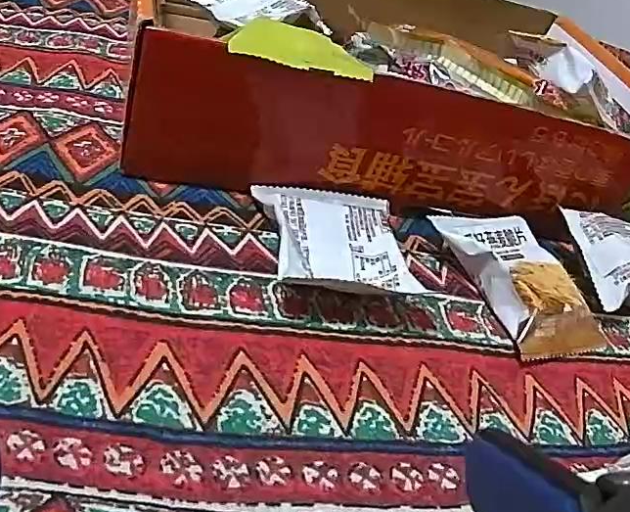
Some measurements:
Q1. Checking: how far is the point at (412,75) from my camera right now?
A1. 0.415 m

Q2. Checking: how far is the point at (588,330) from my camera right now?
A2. 0.308 m

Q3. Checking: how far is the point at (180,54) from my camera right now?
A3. 0.273 m

